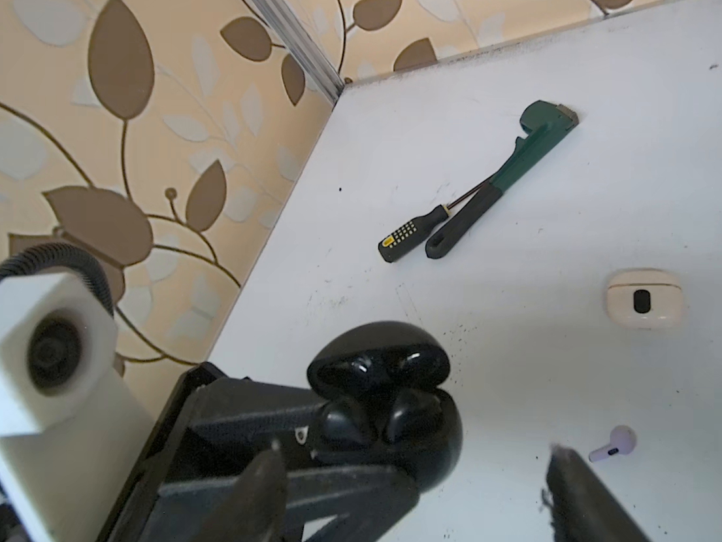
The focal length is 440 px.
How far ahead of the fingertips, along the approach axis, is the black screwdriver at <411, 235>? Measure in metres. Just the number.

0.389

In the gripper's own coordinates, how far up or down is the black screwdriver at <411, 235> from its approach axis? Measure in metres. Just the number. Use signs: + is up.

-0.152

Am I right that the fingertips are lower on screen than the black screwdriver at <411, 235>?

yes

